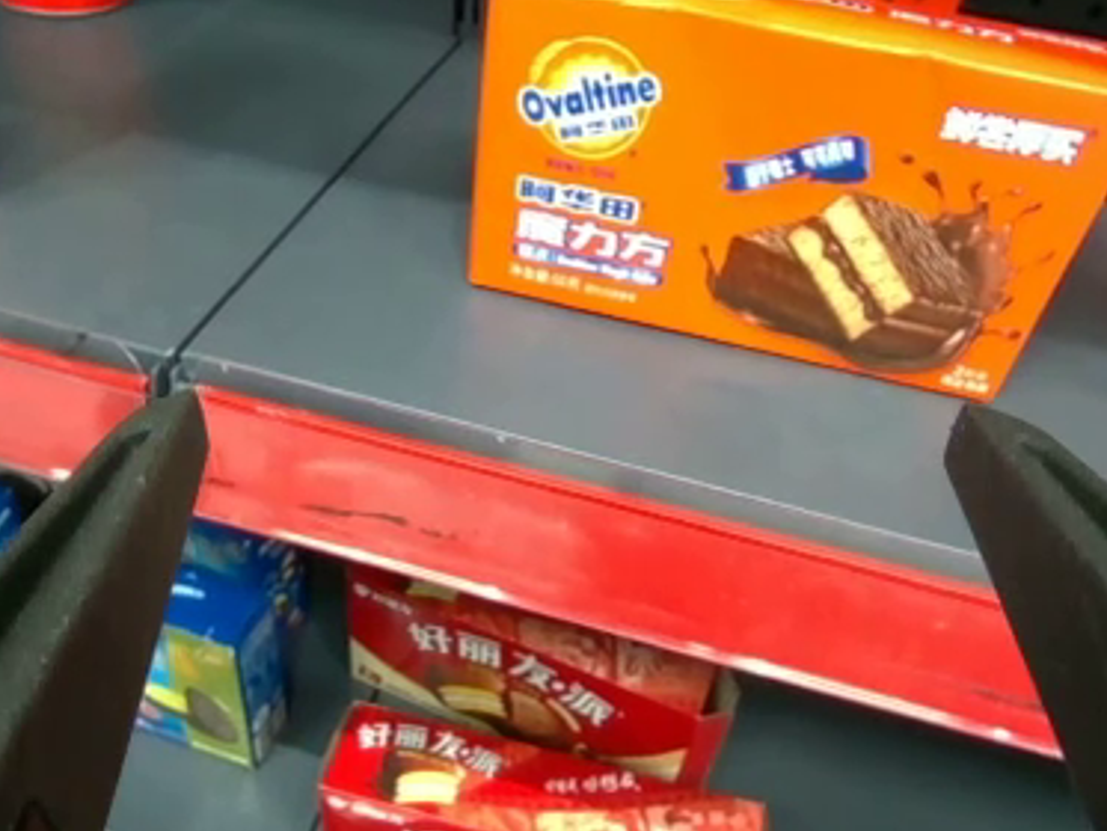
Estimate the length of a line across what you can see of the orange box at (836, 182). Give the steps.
Real size ≈ 17.7 cm
Opposite edges: (482, 117), (1086, 228)
Size in pixels = √((1086 - 482)² + (228 - 117)²) = 614 px
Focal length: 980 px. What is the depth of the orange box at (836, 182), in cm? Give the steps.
Depth = focal length × real size / size in pixels = 980 × 17.7 / 614 = 28.3 cm
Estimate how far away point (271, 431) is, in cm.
29.2
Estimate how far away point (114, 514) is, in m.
0.102
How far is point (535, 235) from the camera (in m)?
0.318
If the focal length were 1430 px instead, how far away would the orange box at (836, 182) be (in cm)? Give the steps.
Depth = focal length × real size / size in pixels = 1430 × 17.7 / 614 = 41.2 cm
